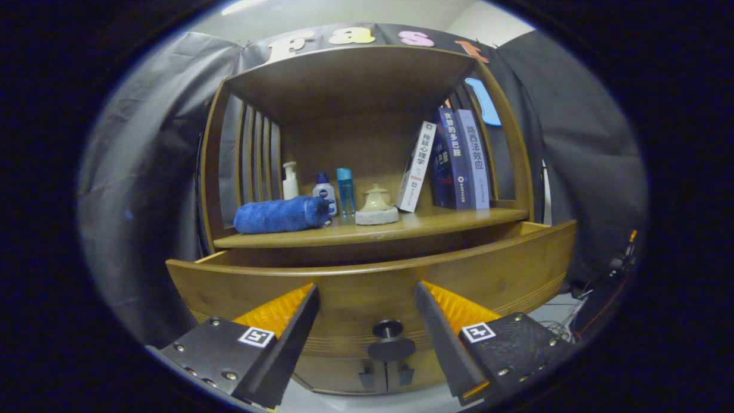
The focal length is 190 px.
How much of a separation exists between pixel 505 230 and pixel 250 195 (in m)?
0.526

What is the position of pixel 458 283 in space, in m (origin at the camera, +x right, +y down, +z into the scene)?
(0.082, 0.079, 0.149)

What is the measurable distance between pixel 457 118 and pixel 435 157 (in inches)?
5.73

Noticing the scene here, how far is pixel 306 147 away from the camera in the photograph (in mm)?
593

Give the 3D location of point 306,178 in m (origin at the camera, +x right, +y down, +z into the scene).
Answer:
(-0.192, -0.102, 0.596)

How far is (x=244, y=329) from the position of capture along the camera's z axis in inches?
2.39

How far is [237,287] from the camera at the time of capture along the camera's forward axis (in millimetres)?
143

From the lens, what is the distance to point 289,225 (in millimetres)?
307

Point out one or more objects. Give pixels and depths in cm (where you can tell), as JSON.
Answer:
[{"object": "drawer knob", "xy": [389, 331]}, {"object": "counter", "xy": [398, 228], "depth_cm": 26.3}, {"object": "rolled blue towel", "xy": [279, 215], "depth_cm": 30.2}]

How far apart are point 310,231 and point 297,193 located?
0.844 feet

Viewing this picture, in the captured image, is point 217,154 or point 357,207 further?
point 357,207

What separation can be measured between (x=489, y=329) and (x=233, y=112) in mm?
973

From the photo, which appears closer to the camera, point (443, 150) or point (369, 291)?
point (369, 291)

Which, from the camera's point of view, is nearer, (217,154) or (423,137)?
(217,154)

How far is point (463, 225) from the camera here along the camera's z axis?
24.9 cm

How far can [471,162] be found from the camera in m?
0.355

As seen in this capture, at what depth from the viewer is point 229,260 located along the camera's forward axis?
24.3cm

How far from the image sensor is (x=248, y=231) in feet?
0.982
